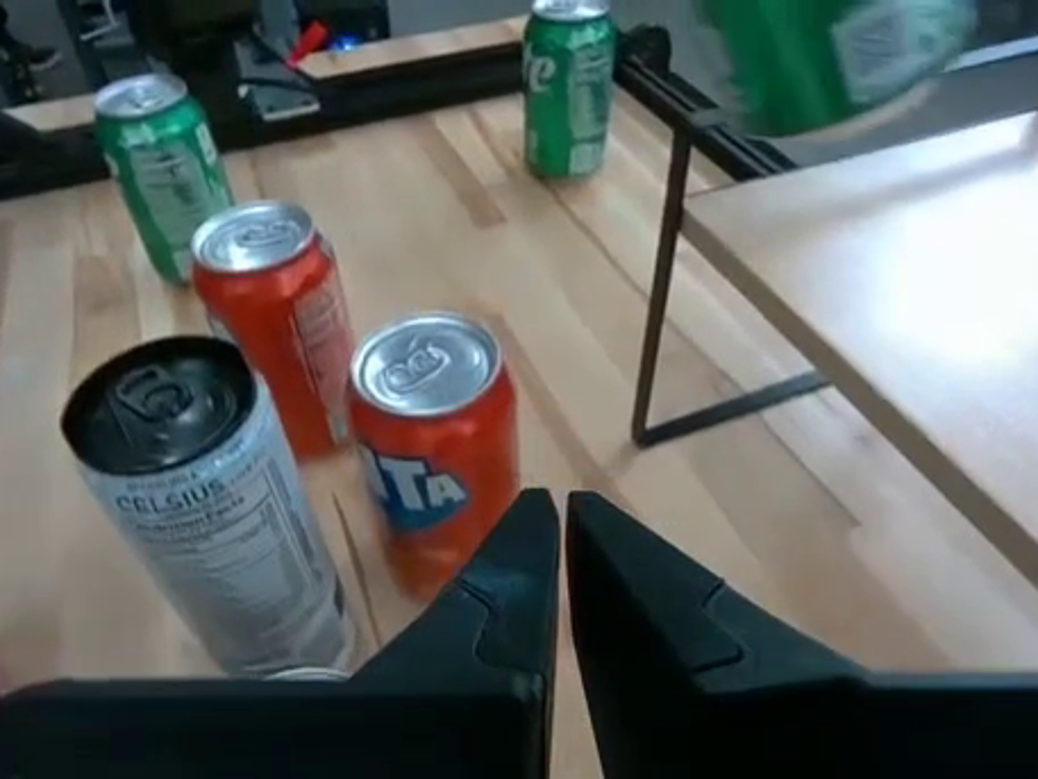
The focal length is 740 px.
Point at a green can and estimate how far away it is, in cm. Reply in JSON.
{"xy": [153, 132], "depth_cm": 43.2}
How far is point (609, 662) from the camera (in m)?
0.080
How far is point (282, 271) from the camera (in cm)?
31.9
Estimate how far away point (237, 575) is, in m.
0.230
